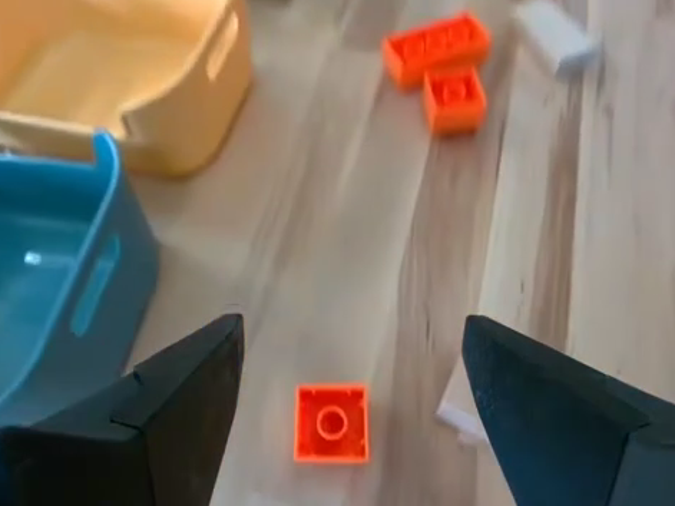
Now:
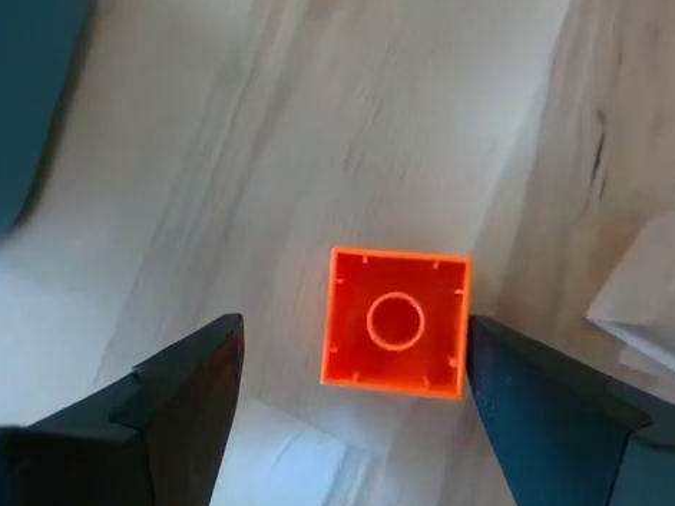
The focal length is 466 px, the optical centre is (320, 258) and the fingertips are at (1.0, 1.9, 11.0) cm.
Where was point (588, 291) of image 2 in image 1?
[435, 400]
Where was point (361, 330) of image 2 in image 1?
[314, 429]
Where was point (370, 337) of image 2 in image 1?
[319, 433]
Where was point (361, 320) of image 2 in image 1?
[314, 424]
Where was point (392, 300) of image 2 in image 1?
[329, 412]
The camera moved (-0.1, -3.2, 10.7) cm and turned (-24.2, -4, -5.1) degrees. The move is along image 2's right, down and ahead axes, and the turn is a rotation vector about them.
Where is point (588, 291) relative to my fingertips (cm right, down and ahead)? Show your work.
Same point in image 1: (435, 400)
Lens distortion: small
Without the rotation = (435, 400) rotated by (24.2, 4, 5.1) degrees = (461, 210)
Shift in x = 461 - 588 = -127 px
Pixels from centre = 461 - 320 = 141 px
Depth = (focal length · move right - pixels from centre · move ahead) / shift = (466 · (-0.1) - 141 · 10.7) / (-127) = (-46.6 - 1508.7) / (-127) = -1555.3 / (-127) = 12.2 cm
Right of the camera = (x - centre x) · depth / focal length = (588 - 320) · 12.2 / 466 = 7.0 cm
Down from the camera = (y - centre y) · depth / focal length = (291 - 258) · 12.2 / 466 = 0.9 cm
From the fingertips = (right, down, depth) - fingertips = (7.0, 0.9, 12.2) - (1.0, 1.9, 11.0) = (6.0, -1.0, 1.2) cm
Between the fingers? no
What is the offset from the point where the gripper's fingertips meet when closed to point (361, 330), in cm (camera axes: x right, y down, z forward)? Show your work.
Same point in image 1: (314, 429)
Lens distortion: small
Without the rotation = (314, 429) rotated by (24.2, 4, 5.1) degrees = (341, 226)
Shift in y = 226 - 330 = -104 px
Pixels from centre = 226 - 258 = -32 px
Depth = (focal length · move down - pixels from centre · move ahead) / shift = (466 · (-3.2) - (-32) · 10.7) / (-104) = (-1491.2 - (-342.4)) / (-104) = -1148.8 / (-104) = 11.0 cm
Right of the camera = (x - centre x) · depth / focal length = (361 - 320) · 11.0 / 466 = 1.0 cm
Down from the camera = (y - centre y) · depth / focal length = (330 - 258) · 11.0 / 466 = 1.7 cm
From the fingertips = (right, down, depth) - fingertips = (1.0, 1.7, 11.0) - (1.0, 1.9, 11.0) = (0.0, -0.2, 0.0) cm
Between the fingers? yes
